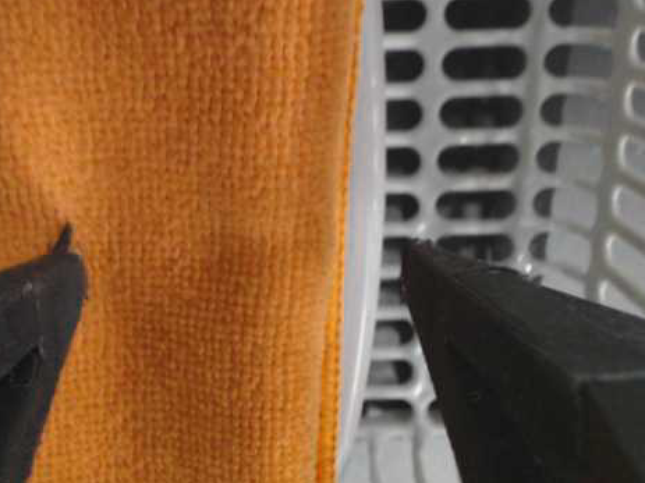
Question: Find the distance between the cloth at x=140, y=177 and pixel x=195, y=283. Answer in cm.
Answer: 2.1 centimetres

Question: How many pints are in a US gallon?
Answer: There are eight pints in a US gallon.

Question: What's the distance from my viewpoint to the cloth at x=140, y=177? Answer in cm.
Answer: 14.8 centimetres

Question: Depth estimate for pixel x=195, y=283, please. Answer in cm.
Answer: 15.2 centimetres

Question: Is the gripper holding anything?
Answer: The jaws are open around the rim of a plastic basket and what hangs over it, but they don't clearly appear to be gripping anything.

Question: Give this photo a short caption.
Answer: Orange cloth over a basket's edge

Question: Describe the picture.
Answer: A close-up shows an orange textured cloth draped over the edge of a pale grey slotted plastic basket, with two dark gripper jaws at the sides.

